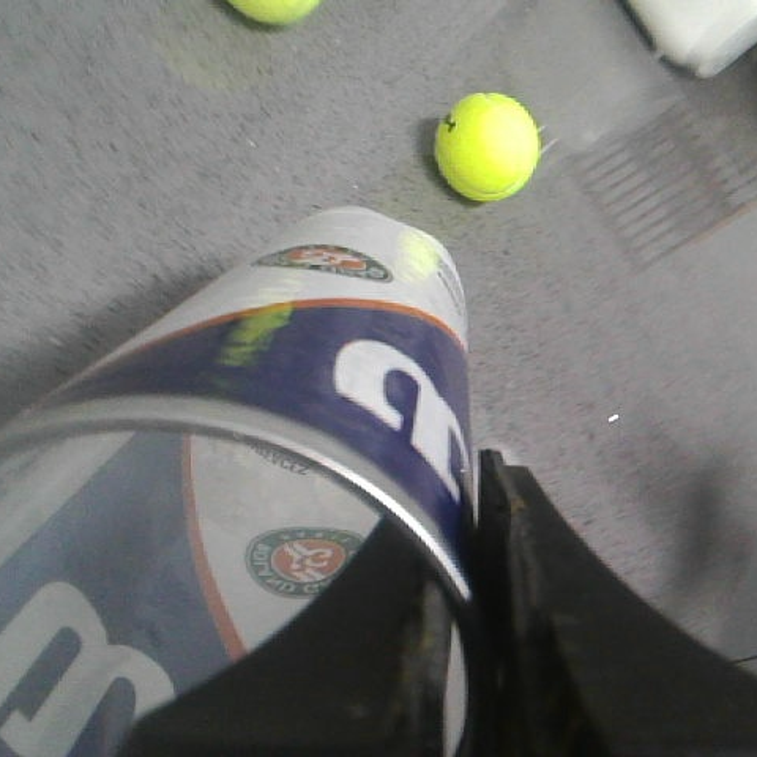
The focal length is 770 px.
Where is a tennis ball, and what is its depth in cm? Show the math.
Position in the image: (486, 141)
Edges: (454, 186), (522, 106)
Span in pixels = sqrt((522 - 454)**2 + (186 - 106)**2) = 105 px
Actual span ~ 6.3 cm
Depth = focal length * actual span / span in pixels = 770 * 6.3 / 105 = 46.2 cm
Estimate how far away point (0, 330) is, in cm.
26.6
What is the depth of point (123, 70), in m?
0.352
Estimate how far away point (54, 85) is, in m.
0.324
